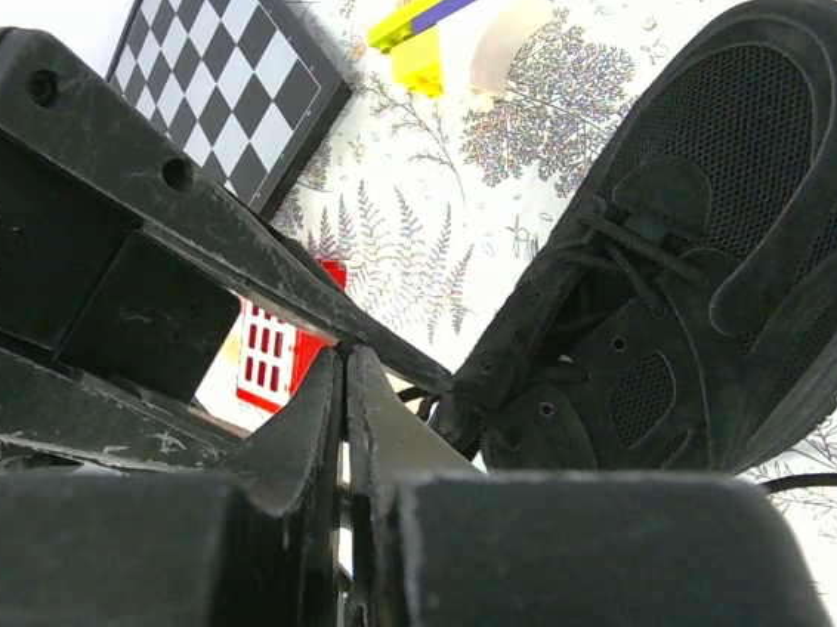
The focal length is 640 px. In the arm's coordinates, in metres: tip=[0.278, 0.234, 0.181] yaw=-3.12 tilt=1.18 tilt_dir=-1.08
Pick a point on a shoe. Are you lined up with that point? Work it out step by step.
Shoe: pixel (698, 312)
Going straight down, the gripper lands at: (539, 352)
Gap right in the image ≈ 0.040 m
Gap up in the image ≈ 0.012 m
Image right, in the arm's axes = (cos(yaw), sin(yaw)) = (cos(-3.12), sin(-3.12)) = (-1.000, -0.022)
Image up, in the arm's axes = (-sin(yaw), cos(yaw)) = (0.022, -1.000)
Move = gap right · image right + gap up · image up = 0.040 · (-1.000, -0.022) + 0.012 · (0.022, -1.000) = (-0.040, -0.013) m
Target = tip + move = (0.278, 0.234) + (-0.040, -0.013) = (0.238, 0.221) m
Length of the move = √((-0.040)² + (-0.013)²) = 0.042 m
Lined up (within 0.02 m)? 0.042 ≥ 0.02, so no
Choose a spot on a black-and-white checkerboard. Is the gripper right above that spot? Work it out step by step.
Black-and-white checkerboard: pixel (225, 71)
Going straight down, the gripper lands at: (539, 352)
Gap right in the image ≈ -0.299 m
Gap up in the image ≈ 0.208 m
Image right, in the arm's axes = (cos(yaw), sin(yaw)) = (cos(-3.12), sin(-3.12)) = (-1.000, -0.022)
Image up, in the arm's axes = (-sin(yaw), cos(yaw)) = (0.022, -1.000)
Move = gap right · image right + gap up · image up = -0.299 · (-1.000, -0.022) + 0.208 · (0.022, -1.000) = (0.304, -0.201) m
Target = tip + move = (0.278, 0.234) + (0.304, -0.201) = (0.582, 0.033) m
Length of the move = √(0.304² + (-0.201)²) = 0.364 m
Lined up (within 0.02 m)? 0.364 ≥ 0.02, so no
